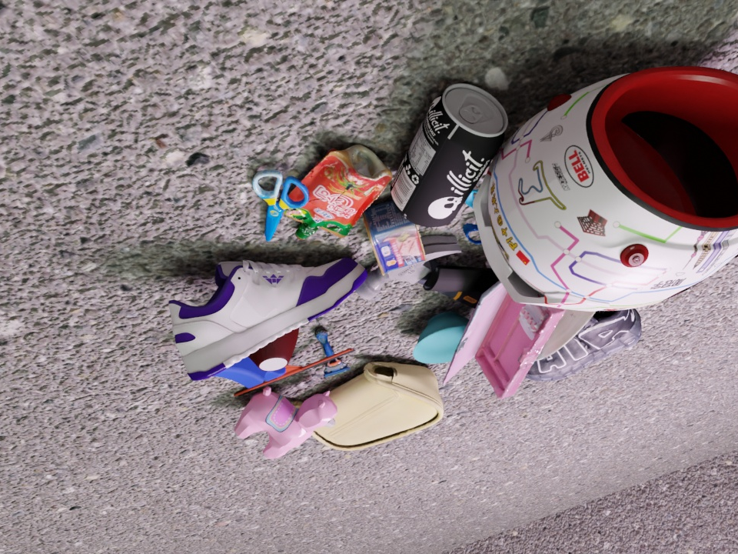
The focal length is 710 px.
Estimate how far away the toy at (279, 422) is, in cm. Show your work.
Edges: (263, 455), (336, 405)
True size ≈ 14.4 cm
Apparent size = √((336 - 263)² + (455 - 405)²) = 88 px
Distance from the camera = focal length · true size / apparent size = 710 · 14.4 / 88 = 116.2 cm
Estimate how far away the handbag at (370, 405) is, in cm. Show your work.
Edges: (312, 436), (441, 397)
True size ≈ 23.5 cm
Apparent size = √((441 - 312)² + (436 - 397)²) = 135 px
Distance from the camera = focal length · true size / apparent size = 710 · 23.5 / 135 = 123.6 cm
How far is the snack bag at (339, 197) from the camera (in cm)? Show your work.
Edges: (371, 150), (299, 237)
True size ≈ 12.5 cm
Apparent size = √((371 - 299)² + (237 - 150)²) = 113 px
Distance from the camera = focal length · true size / apparent size = 710 · 12.5 / 113 = 78.5 cm
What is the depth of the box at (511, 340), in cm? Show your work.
Edges: (540, 306), (498, 397)
True size ≈ 14.5 cm
Apparent size = √((540 - 498)² + (397 - 306)²) = 100 px
Distance from the camera = focal length · true size / apparent size = 710 · 14.5 / 100 = 103.0 cm
